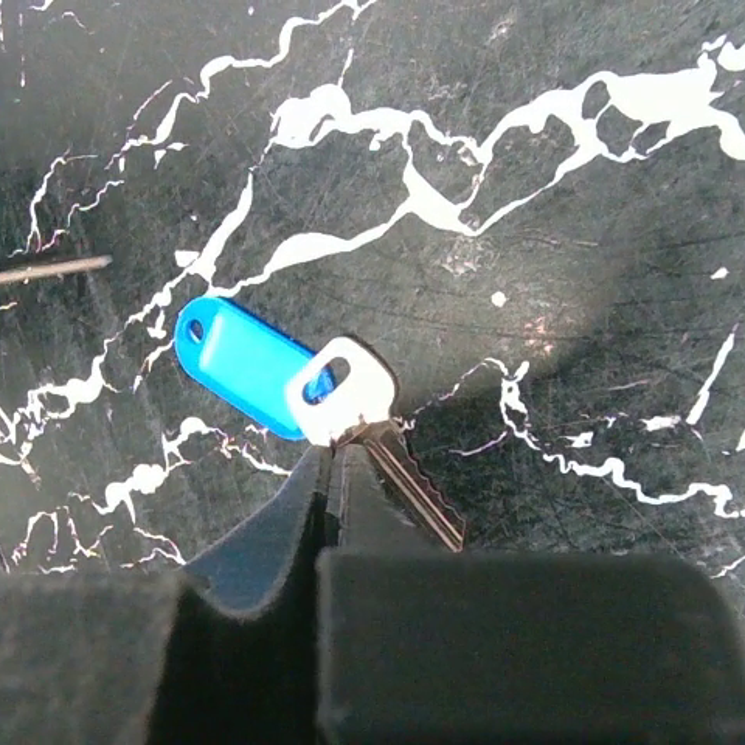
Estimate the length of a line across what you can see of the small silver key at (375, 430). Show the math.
Actual size: about 4.3 cm
Opposite edges: (308, 363), (443, 498)
Apparent size = sqrt((443 - 308)^2 + (498 - 363)^2) = 191 px
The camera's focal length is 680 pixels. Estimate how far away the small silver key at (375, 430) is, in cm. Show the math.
Distance from the camera = focal length * actual size / apparent size = 680 * 4.3 / 191 = 15.3 cm
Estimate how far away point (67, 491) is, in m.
0.216
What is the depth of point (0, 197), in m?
0.204
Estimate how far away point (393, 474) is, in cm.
14.7
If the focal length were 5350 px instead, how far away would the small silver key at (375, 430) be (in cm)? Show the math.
Distance from the camera = focal length * actual size / apparent size = 5350 * 4.3 / 191 = 120.4 cm
